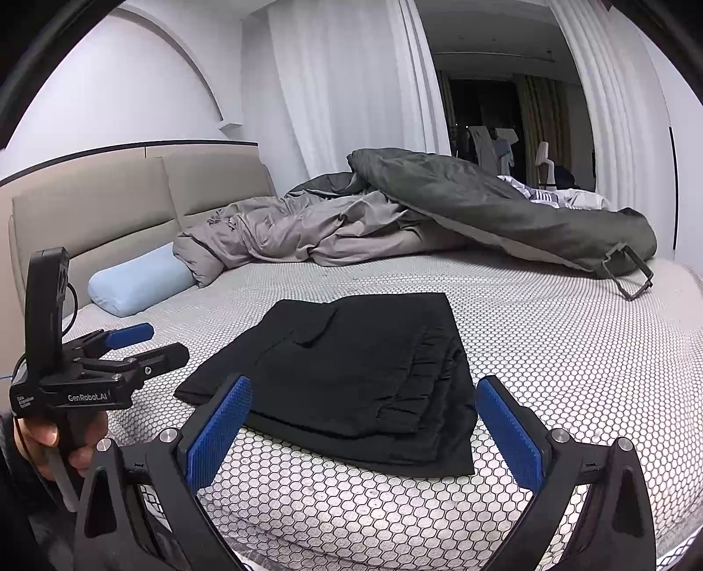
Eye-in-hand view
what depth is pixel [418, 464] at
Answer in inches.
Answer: Approximately 6.6 in
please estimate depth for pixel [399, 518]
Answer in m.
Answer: Approximately 0.135 m
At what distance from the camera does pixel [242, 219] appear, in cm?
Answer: Approximately 97.4 cm
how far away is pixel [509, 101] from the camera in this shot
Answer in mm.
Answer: Approximately 3043 mm
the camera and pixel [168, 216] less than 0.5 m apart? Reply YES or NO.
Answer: NO
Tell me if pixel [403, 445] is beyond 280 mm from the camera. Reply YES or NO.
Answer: NO
